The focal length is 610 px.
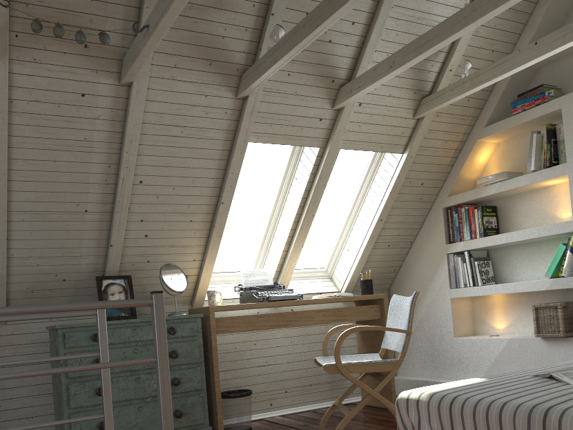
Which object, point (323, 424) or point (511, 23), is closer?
point (323, 424)

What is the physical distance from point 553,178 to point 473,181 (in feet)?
2.64

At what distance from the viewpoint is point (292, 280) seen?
459cm

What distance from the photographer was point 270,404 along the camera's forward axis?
166 inches

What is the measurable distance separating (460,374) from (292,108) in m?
2.20

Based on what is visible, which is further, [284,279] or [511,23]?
[284,279]

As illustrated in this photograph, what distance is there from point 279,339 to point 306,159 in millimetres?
1339

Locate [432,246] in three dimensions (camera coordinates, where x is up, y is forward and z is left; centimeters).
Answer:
(-23, 446, -108)

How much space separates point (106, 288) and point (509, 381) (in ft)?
7.76

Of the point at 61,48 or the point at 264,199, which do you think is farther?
the point at 264,199

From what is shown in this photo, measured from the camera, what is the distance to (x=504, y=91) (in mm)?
3934

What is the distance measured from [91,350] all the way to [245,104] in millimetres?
1535

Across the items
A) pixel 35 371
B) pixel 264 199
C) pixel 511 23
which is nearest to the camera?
pixel 35 371

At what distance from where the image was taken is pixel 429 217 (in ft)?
14.8

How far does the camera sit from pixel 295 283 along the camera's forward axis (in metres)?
4.57

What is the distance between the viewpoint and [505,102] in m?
4.00

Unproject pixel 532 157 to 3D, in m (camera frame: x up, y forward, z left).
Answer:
(0.35, 3.68, -1.48)

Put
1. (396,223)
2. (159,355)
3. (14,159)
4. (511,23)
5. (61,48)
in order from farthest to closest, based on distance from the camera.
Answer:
(396,223) → (511,23) → (14,159) → (61,48) → (159,355)

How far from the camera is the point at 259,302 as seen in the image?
13.4 ft

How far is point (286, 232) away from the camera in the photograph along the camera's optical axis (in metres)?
4.08

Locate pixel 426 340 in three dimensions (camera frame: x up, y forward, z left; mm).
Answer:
(-944, 4475, -1060)

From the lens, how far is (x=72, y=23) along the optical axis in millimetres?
2774

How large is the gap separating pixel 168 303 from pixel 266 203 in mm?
935
